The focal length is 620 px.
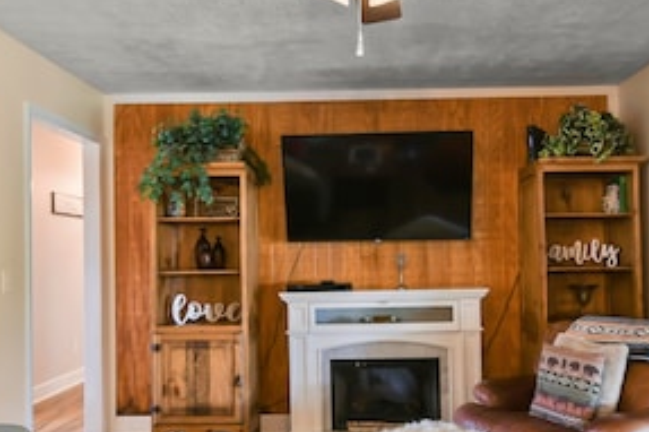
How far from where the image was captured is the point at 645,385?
9.33 feet

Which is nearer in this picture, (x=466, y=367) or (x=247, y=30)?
(x=247, y=30)

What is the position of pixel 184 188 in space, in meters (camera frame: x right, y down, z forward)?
(-0.87, -0.16, 4.01)

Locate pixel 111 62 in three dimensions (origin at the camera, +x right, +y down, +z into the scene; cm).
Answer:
(-122, -88, 378)

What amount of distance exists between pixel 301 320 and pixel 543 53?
2.21m

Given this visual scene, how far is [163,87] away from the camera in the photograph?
4.30 metres

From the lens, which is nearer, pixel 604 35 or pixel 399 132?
pixel 604 35

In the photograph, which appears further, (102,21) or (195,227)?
(195,227)

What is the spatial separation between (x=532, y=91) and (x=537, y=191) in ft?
2.83

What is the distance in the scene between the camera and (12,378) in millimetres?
3338

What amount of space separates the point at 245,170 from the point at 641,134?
2569 mm

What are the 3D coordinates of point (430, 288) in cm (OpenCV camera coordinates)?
(76, 52, 431)

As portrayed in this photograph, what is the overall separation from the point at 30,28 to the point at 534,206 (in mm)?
3019

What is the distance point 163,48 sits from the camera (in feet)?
11.6

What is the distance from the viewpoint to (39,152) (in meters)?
5.72

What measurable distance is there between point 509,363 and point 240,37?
2772 millimetres

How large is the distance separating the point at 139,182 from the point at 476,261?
2.43 metres

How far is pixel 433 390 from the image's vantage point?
399 cm

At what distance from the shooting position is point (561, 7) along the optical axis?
2925 millimetres

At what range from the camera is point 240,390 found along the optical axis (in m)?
3.89

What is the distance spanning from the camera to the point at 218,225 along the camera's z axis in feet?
14.4
